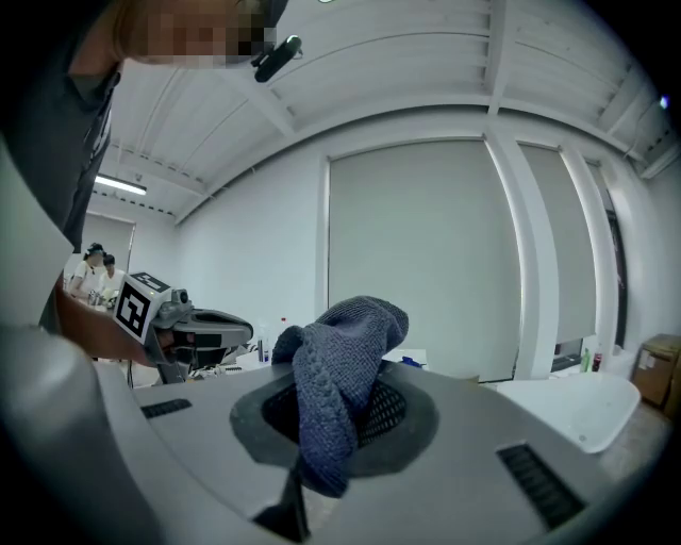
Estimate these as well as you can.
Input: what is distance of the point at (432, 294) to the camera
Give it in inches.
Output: around 42.1 inches
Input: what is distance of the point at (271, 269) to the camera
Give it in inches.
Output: around 57.3 inches
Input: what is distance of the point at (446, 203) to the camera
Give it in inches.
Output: around 41.6 inches
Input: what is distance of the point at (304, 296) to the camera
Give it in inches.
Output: around 50.1 inches
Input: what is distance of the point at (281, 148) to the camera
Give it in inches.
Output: around 55.1 inches
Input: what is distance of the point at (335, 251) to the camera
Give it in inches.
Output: around 54.2 inches
